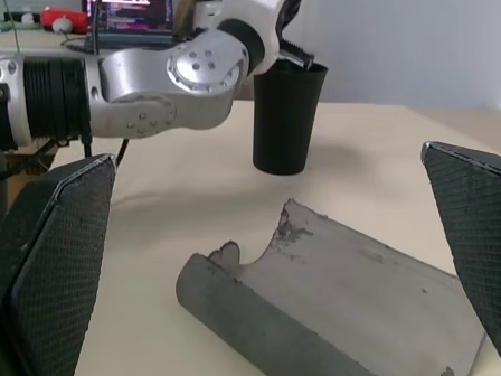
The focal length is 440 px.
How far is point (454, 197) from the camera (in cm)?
8.9
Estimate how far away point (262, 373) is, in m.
0.24
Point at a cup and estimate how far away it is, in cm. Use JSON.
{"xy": [290, 132], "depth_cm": 49.1}
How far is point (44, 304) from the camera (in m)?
0.06
